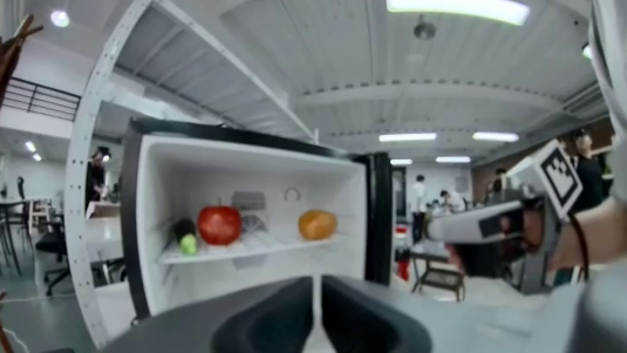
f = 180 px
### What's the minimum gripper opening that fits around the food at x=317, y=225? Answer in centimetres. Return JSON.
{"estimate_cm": 7.7}

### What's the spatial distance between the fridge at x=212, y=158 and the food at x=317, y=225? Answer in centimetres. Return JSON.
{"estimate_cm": 22.0}

